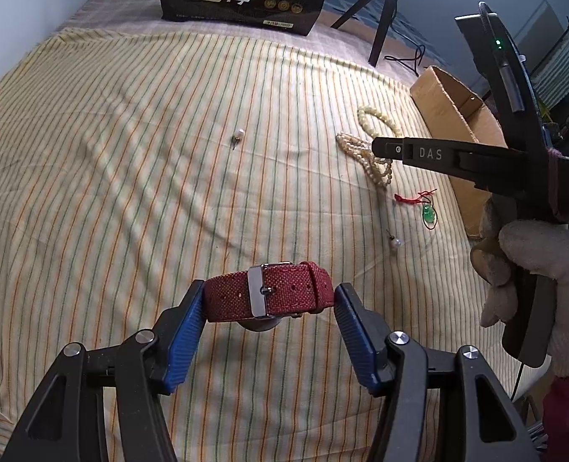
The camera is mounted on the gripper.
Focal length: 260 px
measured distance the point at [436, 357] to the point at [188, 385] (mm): 130
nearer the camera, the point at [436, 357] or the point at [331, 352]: point at [436, 357]
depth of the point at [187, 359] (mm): 80
